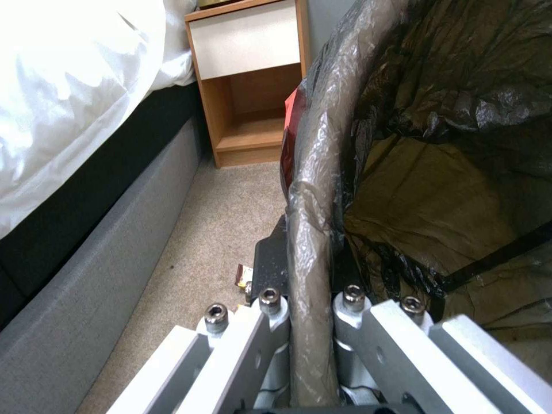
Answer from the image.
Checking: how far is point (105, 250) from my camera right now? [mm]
603 millimeters

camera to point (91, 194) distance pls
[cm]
60.2 centimeters

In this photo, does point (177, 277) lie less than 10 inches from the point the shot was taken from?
no

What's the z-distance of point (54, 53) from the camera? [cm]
42.2 centimeters

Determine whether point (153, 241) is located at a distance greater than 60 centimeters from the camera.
yes

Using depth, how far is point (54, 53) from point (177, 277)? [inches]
16.2 inches

